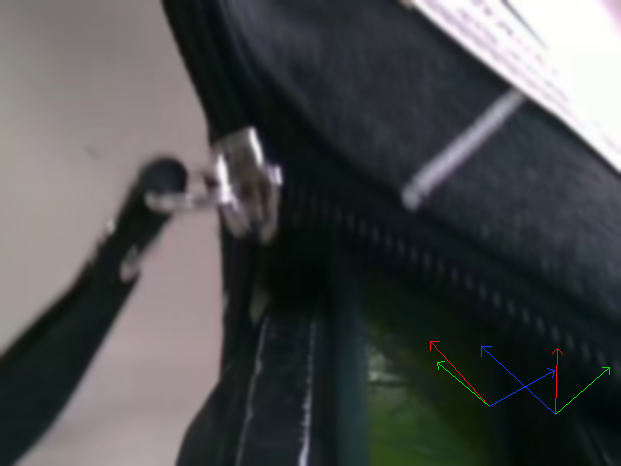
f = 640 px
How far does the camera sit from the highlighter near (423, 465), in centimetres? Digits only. 7.8
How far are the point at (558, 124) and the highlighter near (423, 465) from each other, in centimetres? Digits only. 4.8
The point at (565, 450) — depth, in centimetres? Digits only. 6.6
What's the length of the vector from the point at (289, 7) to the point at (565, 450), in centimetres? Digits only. 6.6
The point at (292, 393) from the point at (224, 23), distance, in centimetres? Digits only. 4.4
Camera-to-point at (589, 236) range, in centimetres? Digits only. 7.2
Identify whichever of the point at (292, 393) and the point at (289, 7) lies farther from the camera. point at (289, 7)
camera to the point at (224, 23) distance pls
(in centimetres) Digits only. 7.8
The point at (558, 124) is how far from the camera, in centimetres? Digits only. 8.5
